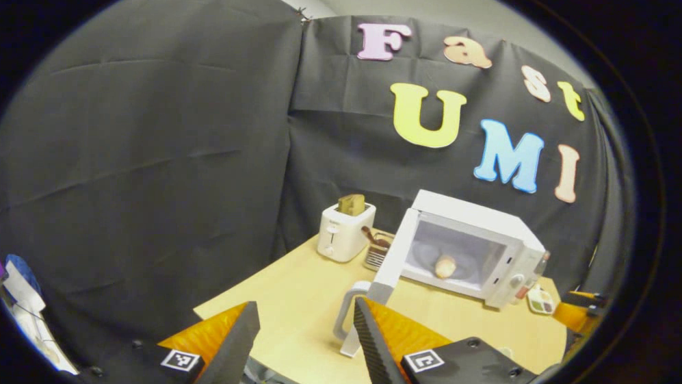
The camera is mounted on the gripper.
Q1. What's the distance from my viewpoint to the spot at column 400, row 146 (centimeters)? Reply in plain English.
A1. The camera is 99 cm from the spot at column 400, row 146.

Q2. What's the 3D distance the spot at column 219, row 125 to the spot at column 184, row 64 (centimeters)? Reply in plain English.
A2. Approximately 33 cm.

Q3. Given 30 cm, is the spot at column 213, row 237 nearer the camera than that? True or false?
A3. False

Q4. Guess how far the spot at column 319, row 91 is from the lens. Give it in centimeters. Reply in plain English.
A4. 104 cm.

